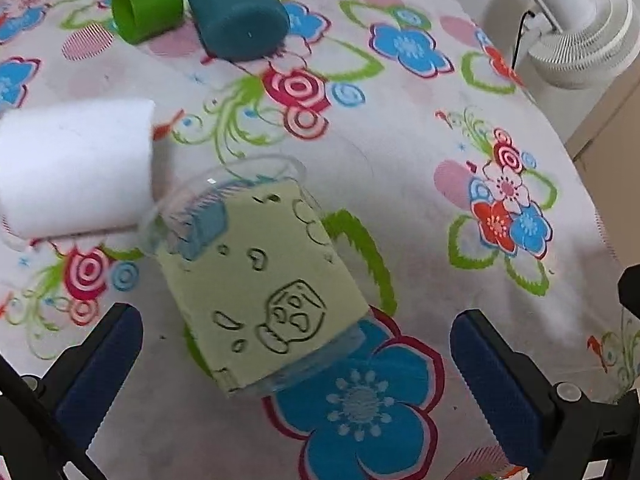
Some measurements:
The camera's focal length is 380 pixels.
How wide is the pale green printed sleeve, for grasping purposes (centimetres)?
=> 5.9 centimetres
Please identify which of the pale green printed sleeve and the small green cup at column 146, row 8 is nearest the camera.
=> the pale green printed sleeve
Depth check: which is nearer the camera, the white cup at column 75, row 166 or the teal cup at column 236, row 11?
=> the white cup
